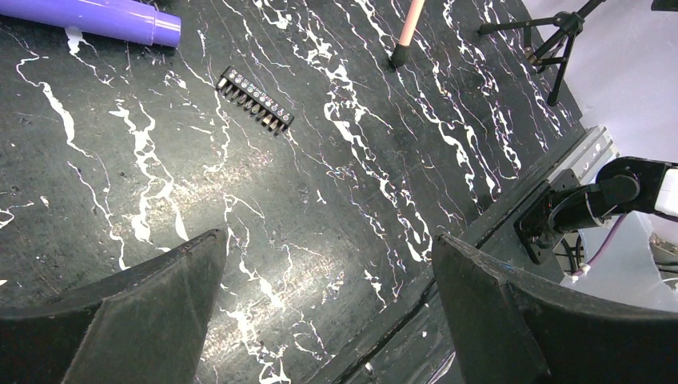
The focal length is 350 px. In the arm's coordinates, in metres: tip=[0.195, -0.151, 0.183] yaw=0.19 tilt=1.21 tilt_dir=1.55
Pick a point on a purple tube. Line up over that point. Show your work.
Purple tube: at (128, 20)
Where the gripper would land: (231, 264)
Gap right in the image ≈ -0.103 m
Gap up in the image ≈ 0.183 m
Image right, in the arm's axes = (cos(yaw), sin(yaw)) = (cos(0.19), sin(0.19)) = (0.982, 0.189)
Image up, in the arm's axes = (-sin(yaw), cos(yaw)) = (-0.189, 0.982)
Move = gap right × image right + gap up × image up = -0.103 × (0.982, 0.189) + 0.183 × (-0.189, 0.982) = (-0.136, 0.160) m
Goal = tip + move = (0.195, -0.151) + (-0.136, 0.160) = (0.059, 0.009) m
Distance to move = √((-0.136)² + 0.160²) = 0.210 m
Already lined up (within 0.02 m)? 0.210 ≥ 0.02, so no
